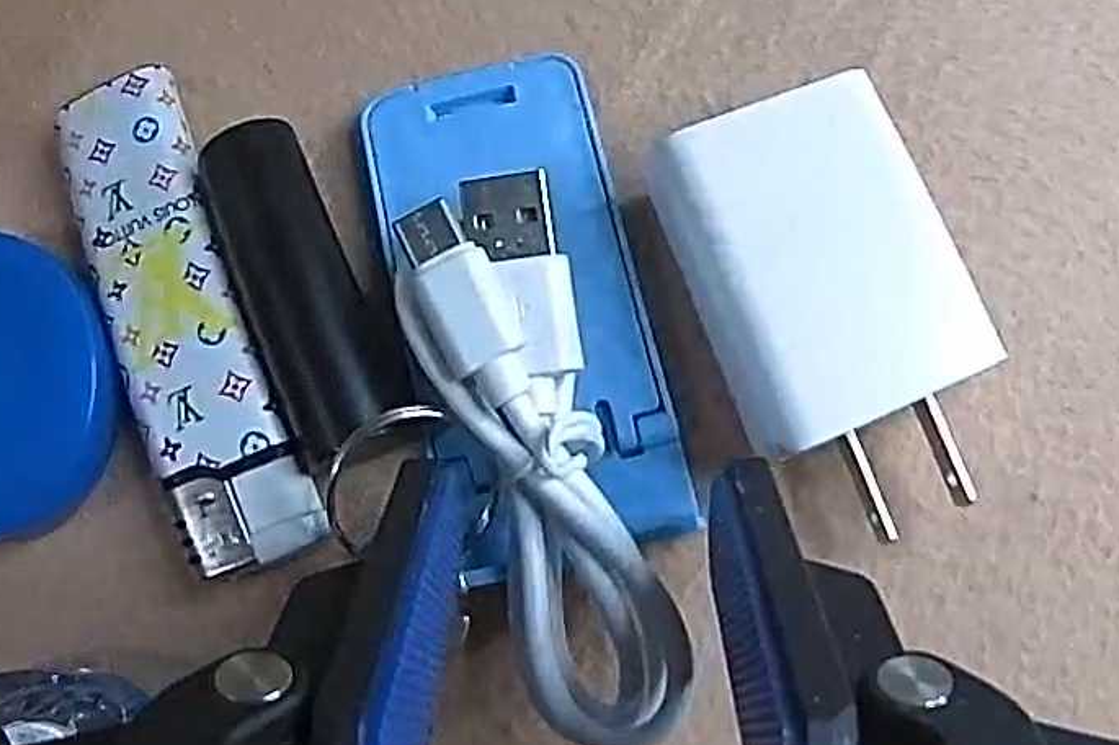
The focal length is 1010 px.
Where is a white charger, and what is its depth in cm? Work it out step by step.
Position in the image: (824, 281)
Edges: (719, 366), (959, 254)
Span in the image = √((959 - 719)² + (366 - 254)²) = 265 px
Actual span ≈ 3.6 cm
Distance from the camera = focal length · actual span / span in the image = 1010 · 3.6 / 265 = 13.7 cm
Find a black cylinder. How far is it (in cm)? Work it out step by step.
Position in the image: (293, 281)
Edges: (248, 326), (354, 270)
Span in the image = √((354 - 248)² + (326 - 270)²) = 120 px
Actual span ≈ 1.8 cm
Distance from the camera = focal length · actual span / span in the image = 1010 · 1.8 / 120 = 15.2 cm
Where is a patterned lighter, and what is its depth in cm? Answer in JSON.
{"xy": [178, 322], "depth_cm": 14.1}
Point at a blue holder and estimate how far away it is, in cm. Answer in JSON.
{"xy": [616, 312], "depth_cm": 14.7}
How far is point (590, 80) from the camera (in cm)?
16.4
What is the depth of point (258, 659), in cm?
7.9
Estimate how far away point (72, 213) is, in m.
0.157
